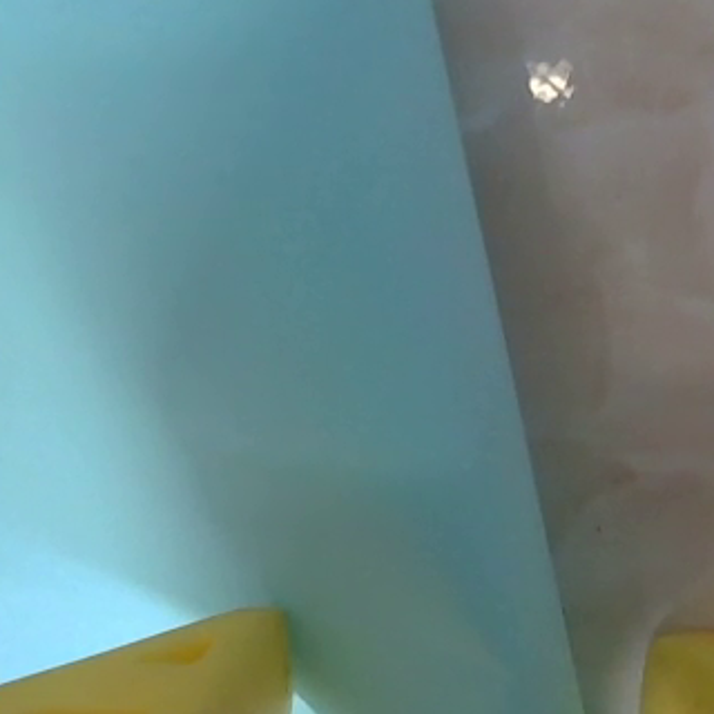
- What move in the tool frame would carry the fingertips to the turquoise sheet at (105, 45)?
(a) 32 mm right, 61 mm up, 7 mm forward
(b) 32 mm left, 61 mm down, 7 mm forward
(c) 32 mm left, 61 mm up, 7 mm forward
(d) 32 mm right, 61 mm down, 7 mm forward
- c
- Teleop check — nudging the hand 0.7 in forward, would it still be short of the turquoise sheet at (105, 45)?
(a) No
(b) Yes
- a
